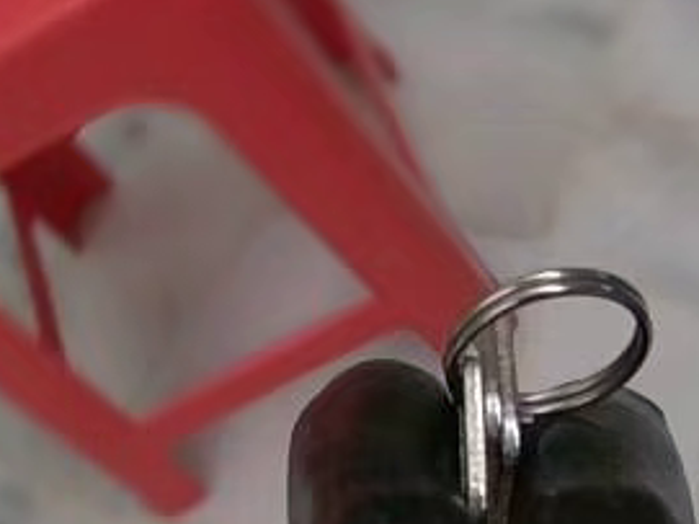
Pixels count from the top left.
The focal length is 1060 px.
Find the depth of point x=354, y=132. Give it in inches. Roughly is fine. roughly 25 inches
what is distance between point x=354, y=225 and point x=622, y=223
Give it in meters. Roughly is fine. roughly 0.29 meters
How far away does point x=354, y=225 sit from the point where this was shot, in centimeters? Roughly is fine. roughly 66 centimeters
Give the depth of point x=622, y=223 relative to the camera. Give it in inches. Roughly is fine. roughly 33 inches
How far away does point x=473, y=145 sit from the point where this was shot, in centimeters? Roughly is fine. roughly 92 centimeters
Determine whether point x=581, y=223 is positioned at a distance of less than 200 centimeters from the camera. yes
